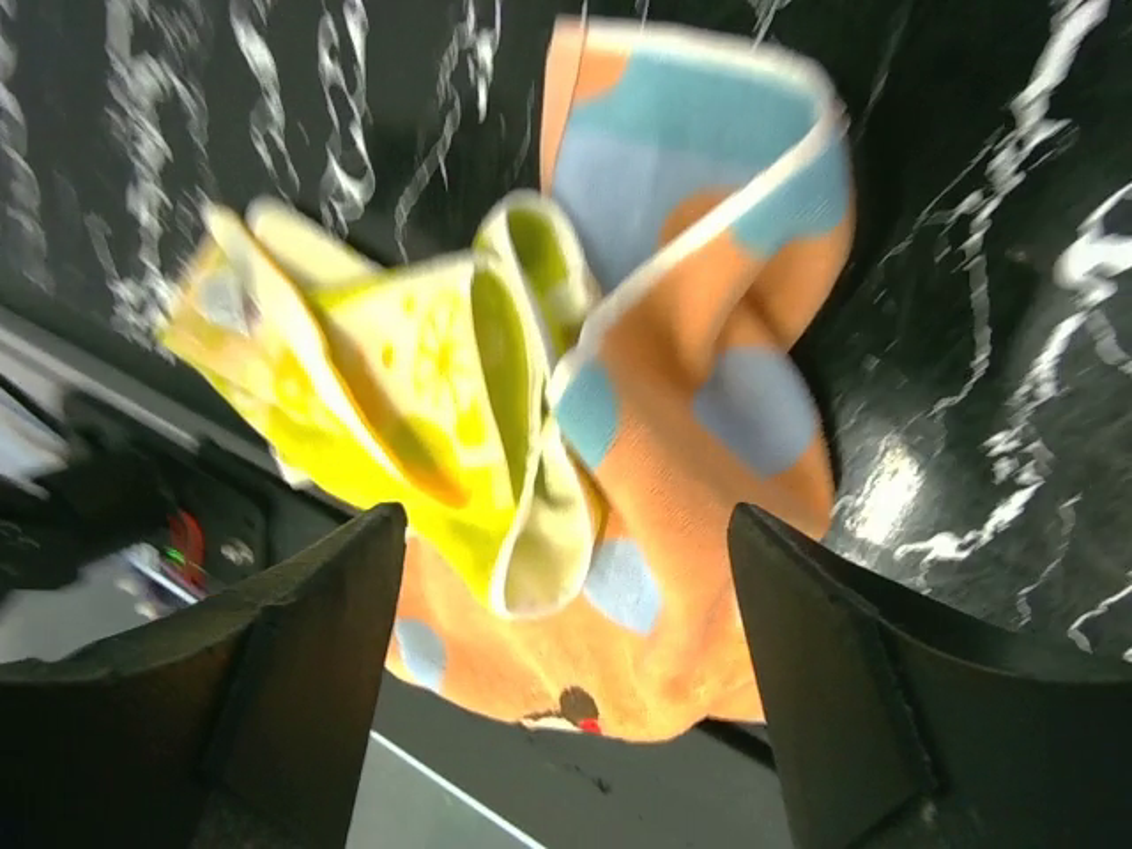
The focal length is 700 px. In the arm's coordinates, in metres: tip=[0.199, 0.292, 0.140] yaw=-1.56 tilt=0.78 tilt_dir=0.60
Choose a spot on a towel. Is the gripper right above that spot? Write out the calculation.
Towel: at (646, 292)
Spot straight below the gripper: (672, 452)
Gap right in the image ≈ -0.017 m
Gap up in the image ≈ 0.045 m
Image right, in the arm's axes = (cos(yaw), sin(yaw)) = (cos(-1.56), sin(-1.56)) = (0.011, -1.000)
Image up, in the arm's axes = (-sin(yaw), cos(yaw)) = (1.000, 0.011)
Move = gap right * image right + gap up * image up = -0.017 * (0.011, -1.000) + 0.045 * (1.000, 0.011) = (0.045, 0.017) m
Goal = tip + move = (0.199, 0.292) + (0.045, 0.017) = (0.244, 0.309) m
Distance to move = sqrt(0.045^2 + 0.017^2) = 0.048 m
Lined up (within 0.02 m)? 0.048 >= 0.02, so no
